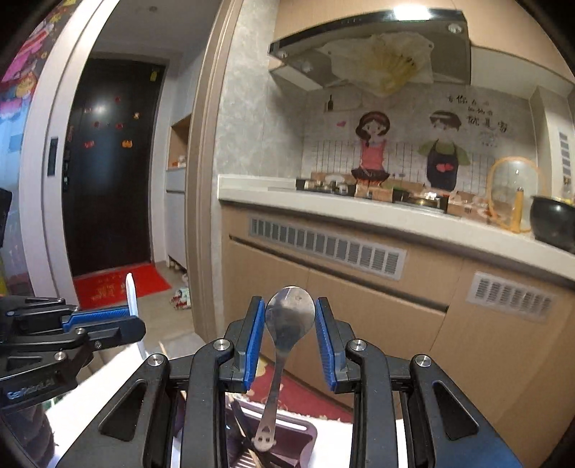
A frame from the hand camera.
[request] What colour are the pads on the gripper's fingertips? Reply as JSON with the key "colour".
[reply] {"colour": "blue"}
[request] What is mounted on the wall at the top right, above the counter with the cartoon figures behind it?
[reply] a range hood
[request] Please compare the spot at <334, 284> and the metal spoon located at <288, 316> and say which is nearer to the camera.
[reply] the metal spoon located at <288, 316>
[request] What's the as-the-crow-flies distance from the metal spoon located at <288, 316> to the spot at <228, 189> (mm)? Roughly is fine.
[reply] approx. 851 mm
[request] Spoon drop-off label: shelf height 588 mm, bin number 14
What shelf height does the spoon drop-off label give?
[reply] 588 mm
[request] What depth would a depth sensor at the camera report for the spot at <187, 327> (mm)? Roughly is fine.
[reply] approx. 1223 mm
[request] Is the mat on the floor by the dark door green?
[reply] No, the mat by the dark door is red.
